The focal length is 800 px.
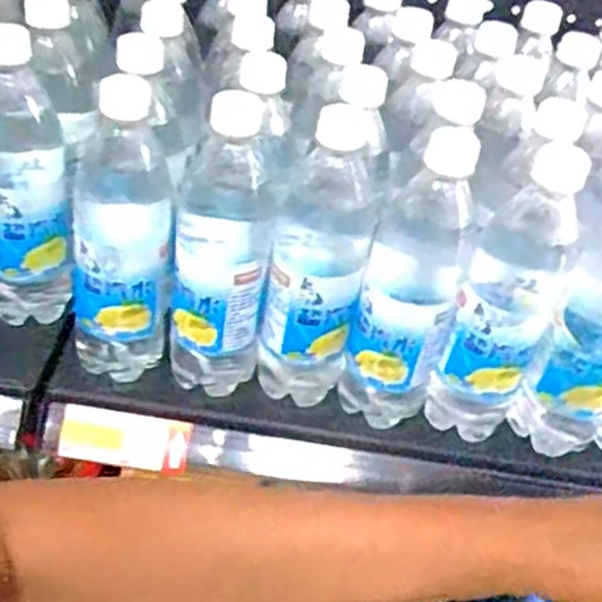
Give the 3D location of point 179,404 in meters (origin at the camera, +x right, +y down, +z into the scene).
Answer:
(-0.091, 0.077, 0.594)

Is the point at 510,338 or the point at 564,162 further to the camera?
the point at 510,338

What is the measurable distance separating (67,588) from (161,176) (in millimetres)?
300

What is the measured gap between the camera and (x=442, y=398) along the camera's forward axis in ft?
2.00

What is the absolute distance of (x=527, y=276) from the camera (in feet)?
1.99

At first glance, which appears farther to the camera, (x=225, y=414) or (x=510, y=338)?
(x=225, y=414)

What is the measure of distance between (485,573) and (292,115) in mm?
402

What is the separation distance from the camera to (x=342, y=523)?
342 mm

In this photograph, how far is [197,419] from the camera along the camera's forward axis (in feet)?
1.94

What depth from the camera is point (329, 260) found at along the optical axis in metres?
0.59

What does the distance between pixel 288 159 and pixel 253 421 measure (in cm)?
19.7

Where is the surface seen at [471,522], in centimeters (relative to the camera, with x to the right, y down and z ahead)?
(7.0, 9.1, 33.2)

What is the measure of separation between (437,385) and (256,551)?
0.985 ft

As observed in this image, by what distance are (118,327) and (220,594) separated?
0.27 meters

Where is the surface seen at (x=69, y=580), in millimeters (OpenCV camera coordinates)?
(-94, 113, 317)

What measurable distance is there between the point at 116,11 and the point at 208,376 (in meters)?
0.32

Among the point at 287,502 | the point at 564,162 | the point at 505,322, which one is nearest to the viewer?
the point at 287,502

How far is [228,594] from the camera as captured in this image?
32.9 cm

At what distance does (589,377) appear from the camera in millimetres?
557

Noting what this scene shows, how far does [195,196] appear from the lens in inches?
21.44

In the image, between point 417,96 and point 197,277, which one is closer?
point 197,277

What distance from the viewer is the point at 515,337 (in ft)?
1.79

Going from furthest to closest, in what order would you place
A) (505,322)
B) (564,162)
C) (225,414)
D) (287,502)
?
(225,414) > (505,322) > (564,162) > (287,502)
